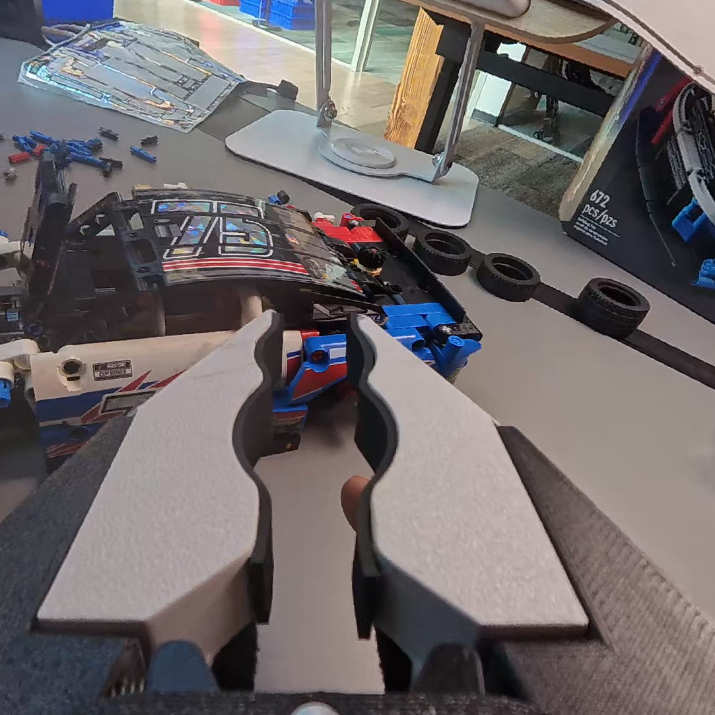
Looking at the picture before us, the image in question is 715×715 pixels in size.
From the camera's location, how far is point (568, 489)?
8.4cm

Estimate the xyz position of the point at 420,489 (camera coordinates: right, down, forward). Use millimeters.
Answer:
(9, 20, 82)

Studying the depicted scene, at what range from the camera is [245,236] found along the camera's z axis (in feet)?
0.690

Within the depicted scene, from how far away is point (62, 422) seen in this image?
0.171 m

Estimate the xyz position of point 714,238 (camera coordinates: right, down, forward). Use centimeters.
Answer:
(26.1, -8.8, 41.9)

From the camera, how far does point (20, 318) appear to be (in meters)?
0.192

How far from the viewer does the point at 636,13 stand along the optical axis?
33.9cm

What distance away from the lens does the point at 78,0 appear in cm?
65.4

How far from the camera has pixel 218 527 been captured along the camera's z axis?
73mm

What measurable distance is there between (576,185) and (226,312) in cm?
43.6

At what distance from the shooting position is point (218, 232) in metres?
0.207

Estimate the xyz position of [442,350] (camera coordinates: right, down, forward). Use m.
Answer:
(0.036, -0.003, 0.239)

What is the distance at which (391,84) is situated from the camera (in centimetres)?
387.2
